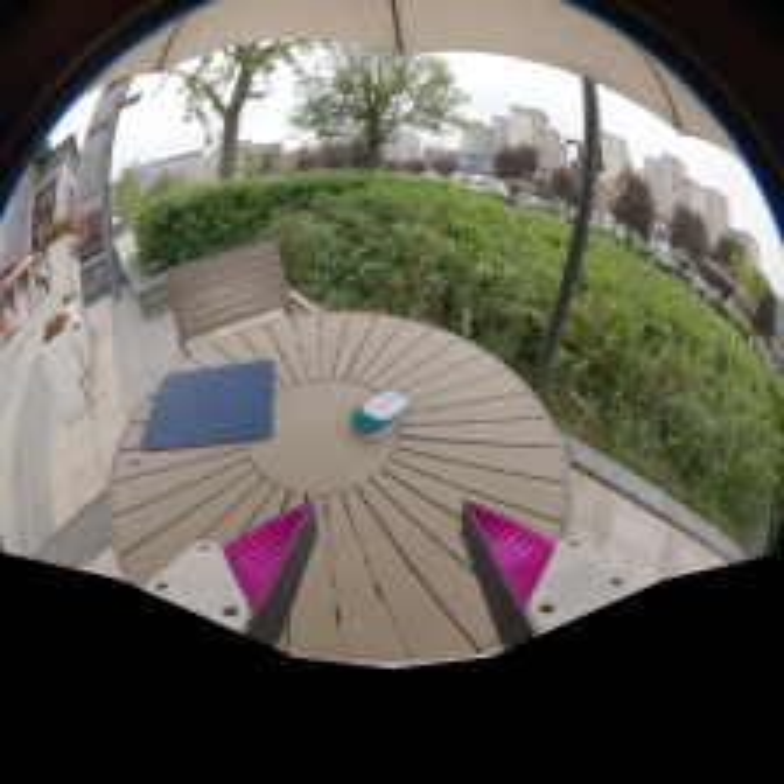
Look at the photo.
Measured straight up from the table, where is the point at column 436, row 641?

0.0 in

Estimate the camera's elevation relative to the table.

13.8 in

